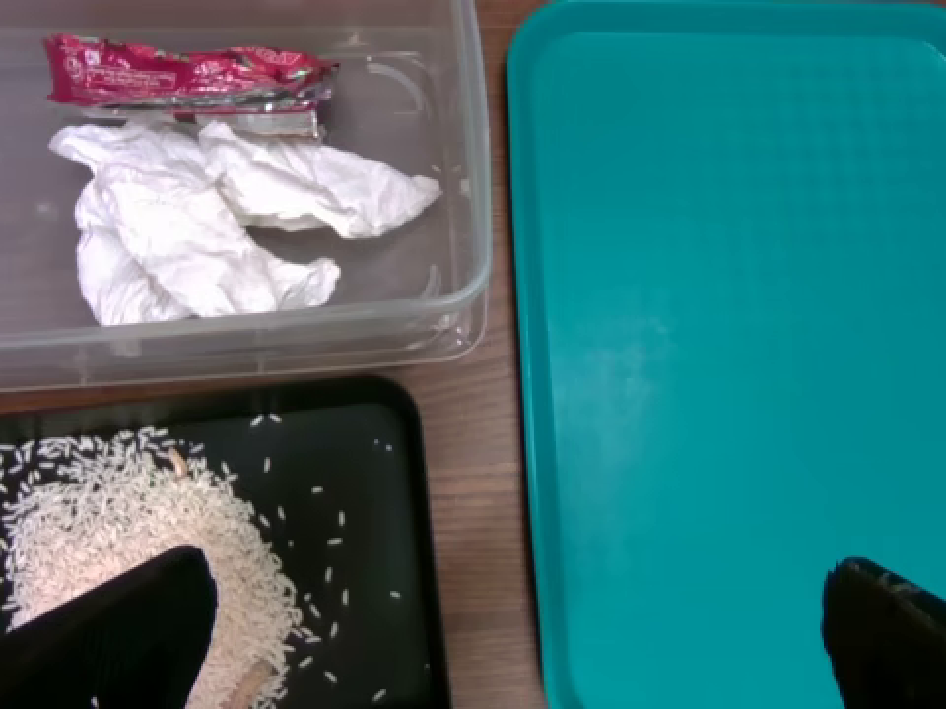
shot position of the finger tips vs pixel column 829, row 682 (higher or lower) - higher
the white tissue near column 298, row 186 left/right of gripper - left
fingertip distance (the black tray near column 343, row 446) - 245 millimetres
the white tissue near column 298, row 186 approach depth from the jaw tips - 232 millimetres
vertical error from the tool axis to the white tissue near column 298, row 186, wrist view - up 12 millimetres
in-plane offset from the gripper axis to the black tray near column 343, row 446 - left 90 millimetres and down 111 millimetres
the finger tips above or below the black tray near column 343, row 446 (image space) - below
